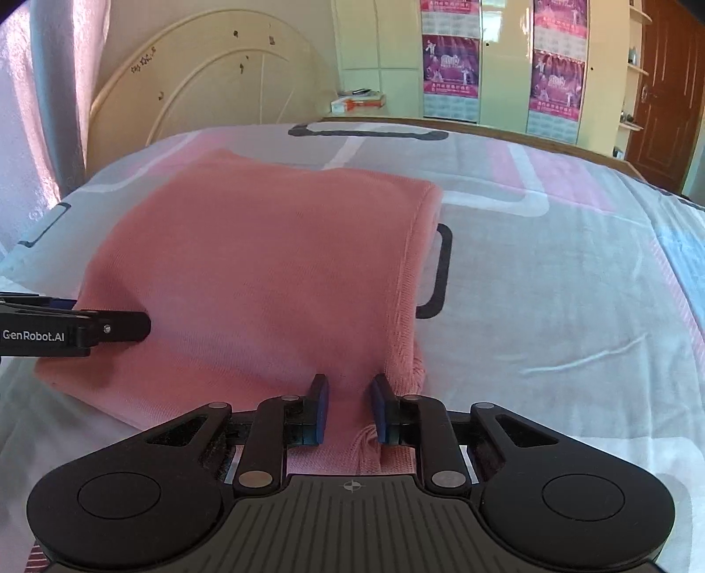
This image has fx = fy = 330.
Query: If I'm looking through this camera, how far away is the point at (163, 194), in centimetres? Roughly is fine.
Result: 22 centimetres
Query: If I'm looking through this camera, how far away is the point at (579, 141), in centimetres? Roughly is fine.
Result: 177 centimetres
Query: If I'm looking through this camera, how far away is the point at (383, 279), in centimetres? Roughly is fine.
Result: 14 centimetres
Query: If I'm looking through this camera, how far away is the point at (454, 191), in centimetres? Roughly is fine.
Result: 31 centimetres
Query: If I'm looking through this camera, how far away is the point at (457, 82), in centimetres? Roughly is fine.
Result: 181 centimetres
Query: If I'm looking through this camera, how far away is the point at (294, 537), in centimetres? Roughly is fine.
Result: 4 centimetres
